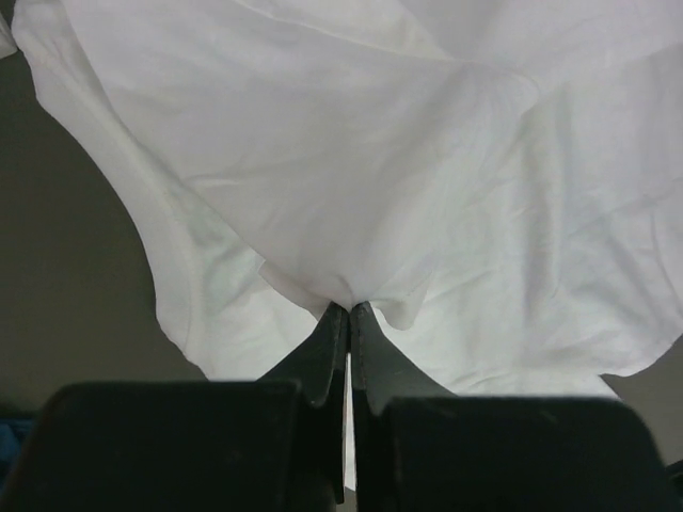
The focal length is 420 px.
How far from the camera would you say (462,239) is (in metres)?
0.263

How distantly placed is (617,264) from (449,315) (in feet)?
0.401

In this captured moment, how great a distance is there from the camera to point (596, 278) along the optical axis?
282mm

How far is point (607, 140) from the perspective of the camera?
0.845 feet

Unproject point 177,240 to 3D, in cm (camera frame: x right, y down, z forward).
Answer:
(-9.6, -0.9, 23.5)

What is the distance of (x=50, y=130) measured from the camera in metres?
0.212

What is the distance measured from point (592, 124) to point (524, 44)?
0.225ft

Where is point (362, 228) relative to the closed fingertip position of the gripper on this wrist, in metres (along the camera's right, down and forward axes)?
(0.006, -0.032, 0.049)

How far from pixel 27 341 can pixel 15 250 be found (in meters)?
0.056

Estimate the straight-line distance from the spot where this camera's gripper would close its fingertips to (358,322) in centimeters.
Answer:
3.2

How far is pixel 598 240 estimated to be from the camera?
0.904ft

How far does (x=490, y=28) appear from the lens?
0.221 m

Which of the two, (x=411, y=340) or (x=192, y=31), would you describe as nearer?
(x=192, y=31)

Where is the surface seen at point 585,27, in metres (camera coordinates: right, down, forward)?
(0.136, -0.131, 0.235)

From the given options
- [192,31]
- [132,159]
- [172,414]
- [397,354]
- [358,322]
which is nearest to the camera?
[172,414]

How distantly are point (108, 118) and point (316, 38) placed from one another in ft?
0.370

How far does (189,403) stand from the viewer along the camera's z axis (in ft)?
0.109

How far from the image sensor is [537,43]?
9.06 inches

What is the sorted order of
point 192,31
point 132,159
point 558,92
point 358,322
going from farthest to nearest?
point 558,92
point 132,159
point 192,31
point 358,322

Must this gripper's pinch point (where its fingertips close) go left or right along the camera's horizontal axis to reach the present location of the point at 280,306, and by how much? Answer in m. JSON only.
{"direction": "left", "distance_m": 0.042}

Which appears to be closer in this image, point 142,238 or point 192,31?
point 192,31

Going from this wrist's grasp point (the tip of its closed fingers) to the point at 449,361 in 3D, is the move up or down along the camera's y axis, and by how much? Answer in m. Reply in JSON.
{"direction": "down", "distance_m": 0.053}

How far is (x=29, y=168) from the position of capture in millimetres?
215

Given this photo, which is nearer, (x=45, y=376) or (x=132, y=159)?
(x=132, y=159)

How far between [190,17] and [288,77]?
52mm

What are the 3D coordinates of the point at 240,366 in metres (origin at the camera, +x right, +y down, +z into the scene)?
(-0.068, 0.070, 0.265)

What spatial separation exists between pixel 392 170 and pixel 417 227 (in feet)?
0.102
